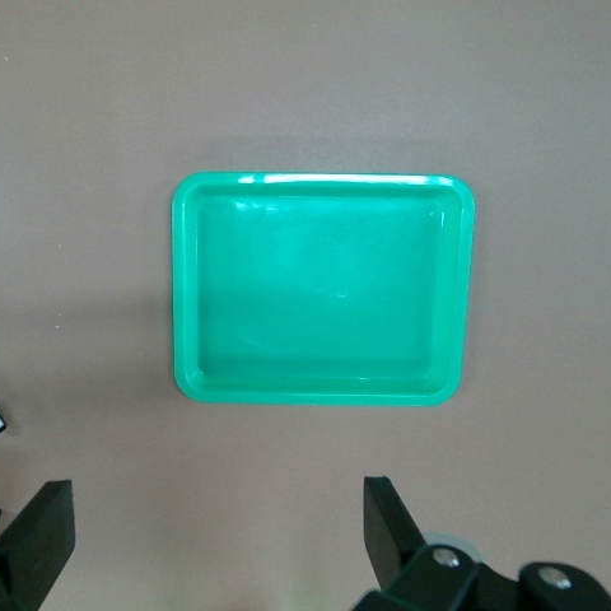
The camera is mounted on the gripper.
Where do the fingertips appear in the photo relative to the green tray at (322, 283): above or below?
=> below
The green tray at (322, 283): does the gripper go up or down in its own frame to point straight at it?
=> up
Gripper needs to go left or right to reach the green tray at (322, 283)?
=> right
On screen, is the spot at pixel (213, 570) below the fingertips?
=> yes
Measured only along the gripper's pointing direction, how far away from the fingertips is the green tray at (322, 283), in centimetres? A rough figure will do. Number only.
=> 42
